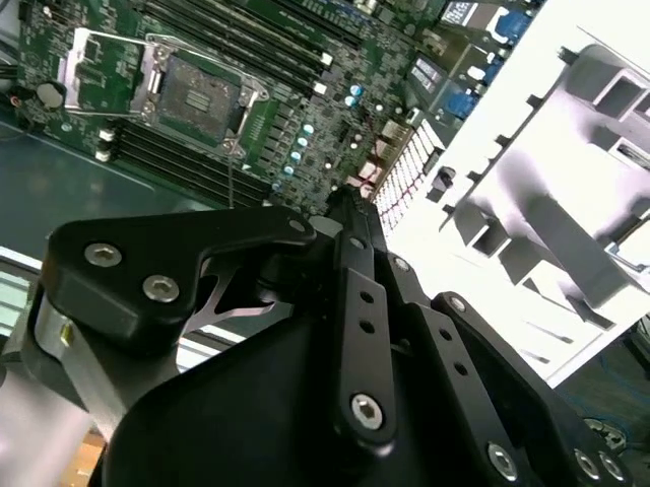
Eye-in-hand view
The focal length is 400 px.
Taking the point at [207, 292] as the reference, the point at [535, 288] is farther away by 31 cm.
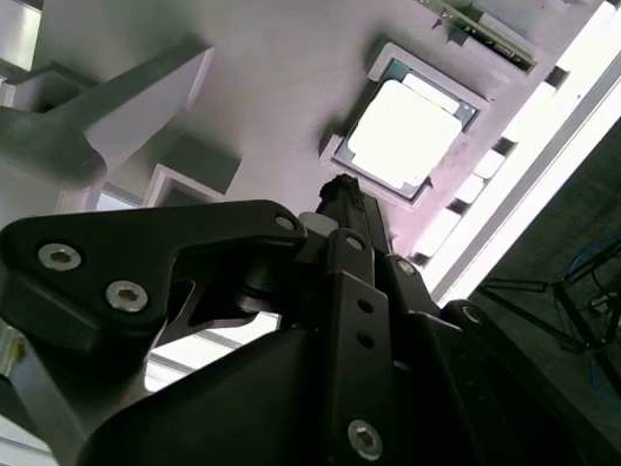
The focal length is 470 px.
Taking the point at [47, 385] as the reference, the point at [231, 93] is farther away by 16 cm.
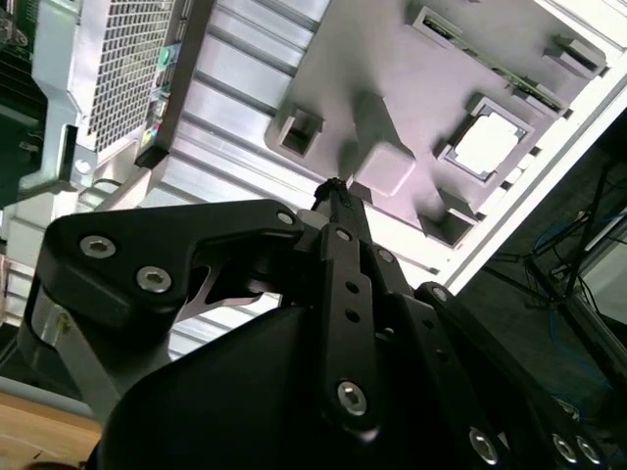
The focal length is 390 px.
Taking the point at [254, 220] as the reference, the point at [131, 26] is farther away by 11 cm.
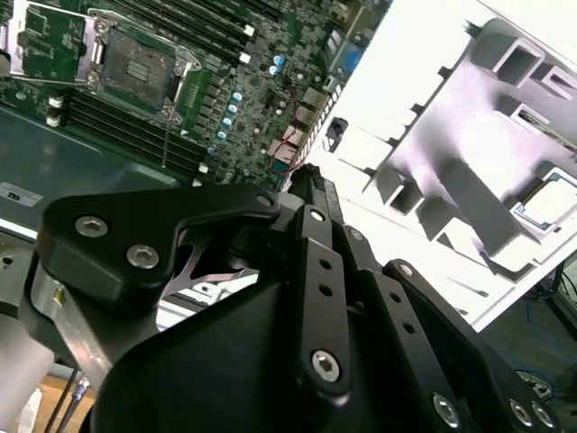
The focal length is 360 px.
Taking the point at [121, 281] as the reference, the point at [143, 96] is farther away by 27 cm.
